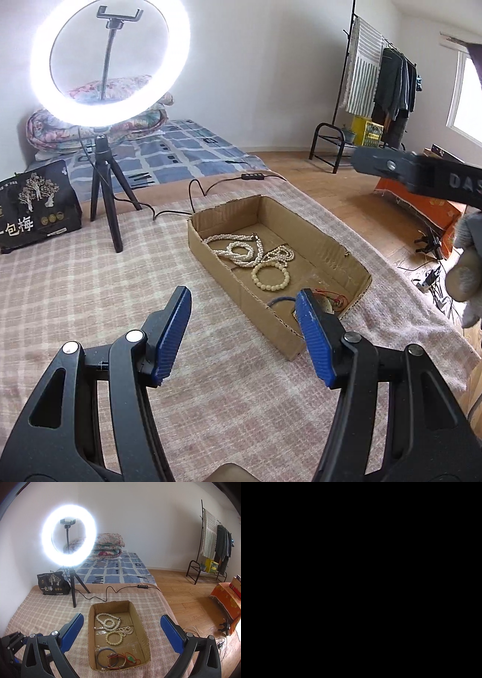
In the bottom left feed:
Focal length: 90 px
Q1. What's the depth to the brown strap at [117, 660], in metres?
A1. About 0.221 m

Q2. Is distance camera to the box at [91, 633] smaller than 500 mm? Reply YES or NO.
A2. YES

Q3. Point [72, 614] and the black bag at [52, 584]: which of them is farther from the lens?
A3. The black bag at [52, 584]

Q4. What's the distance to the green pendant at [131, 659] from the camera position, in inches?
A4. About 8.8 in

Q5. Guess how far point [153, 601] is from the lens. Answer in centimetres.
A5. About 47.2 cm

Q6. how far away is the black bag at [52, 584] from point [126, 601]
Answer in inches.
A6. About 18.0 in

